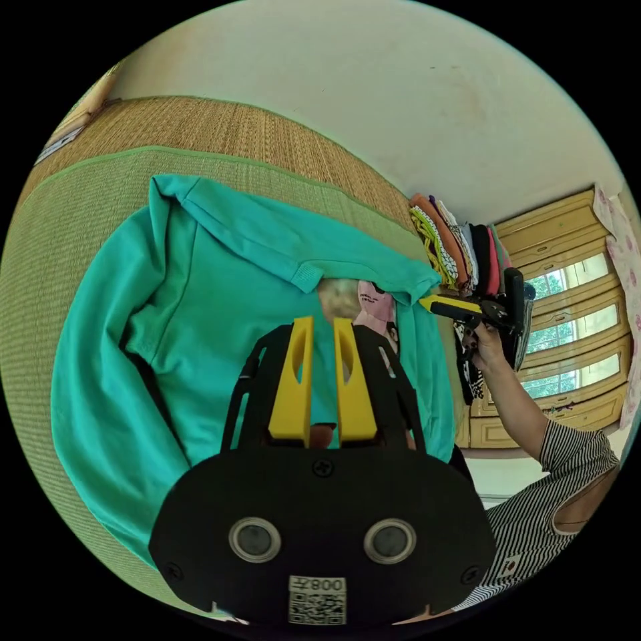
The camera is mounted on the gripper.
Query: Could you estimate how far the point at (x=211, y=298) is from the camera?
(1) 28.0 cm
(2) 15.5 cm
Result: 2
Query: How far off is the point at (x=213, y=388) from whoever took this picture?
(1) 9.4 cm
(2) 13.5 cm
(3) 27.8 cm
(4) 19.4 cm
Result: 2
Query: Which one is more distant from the lens: the point at (x=290, y=183) or the point at (x=333, y=205)?
(1) the point at (x=333, y=205)
(2) the point at (x=290, y=183)
Result: 1
Query: Estimate how far the point at (x=470, y=390) lies from the point at (x=290, y=183) in the physical scene.
(1) 166.1 cm
(2) 93.0 cm
Result: 2
Query: How far is the point at (x=470, y=390) from where the picture was taken?
(1) 62.6 cm
(2) 98.6 cm
Result: 1
Query: Estimate the camera's range to the point at (x=211, y=410).
(1) 34.8 cm
(2) 57.5 cm
(3) 21.1 cm
(4) 12.8 cm
Result: 4
Query: Where along the depth axis is the point at (x=379, y=290), counting from the camera?
(1) 19.1 cm
(2) 60.7 cm
(3) 34.0 cm
(4) 10.7 cm
Result: 3
